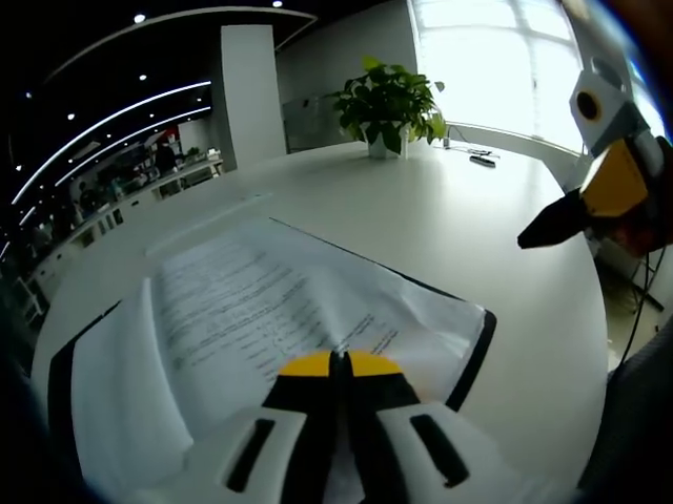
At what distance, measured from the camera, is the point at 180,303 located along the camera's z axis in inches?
6.19

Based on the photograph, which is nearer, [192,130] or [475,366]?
[475,366]

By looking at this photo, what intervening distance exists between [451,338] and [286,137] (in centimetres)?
378.2

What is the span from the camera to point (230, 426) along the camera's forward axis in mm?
49

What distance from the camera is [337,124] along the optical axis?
2.643m

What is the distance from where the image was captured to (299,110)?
2.790m

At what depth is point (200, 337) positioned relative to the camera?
12.8 cm

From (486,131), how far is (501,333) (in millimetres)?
2202

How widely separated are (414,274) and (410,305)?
52 millimetres

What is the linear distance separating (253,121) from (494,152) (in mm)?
2557

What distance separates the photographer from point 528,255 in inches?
7.26

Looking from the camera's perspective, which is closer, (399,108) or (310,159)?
(399,108)

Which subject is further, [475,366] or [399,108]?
[399,108]

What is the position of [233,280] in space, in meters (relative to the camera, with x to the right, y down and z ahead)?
(-0.096, 0.026, 0.184)

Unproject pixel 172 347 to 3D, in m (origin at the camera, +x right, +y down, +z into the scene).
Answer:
(-0.125, 0.071, 0.119)

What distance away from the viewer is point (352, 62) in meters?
2.043

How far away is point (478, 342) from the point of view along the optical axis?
0.118 metres
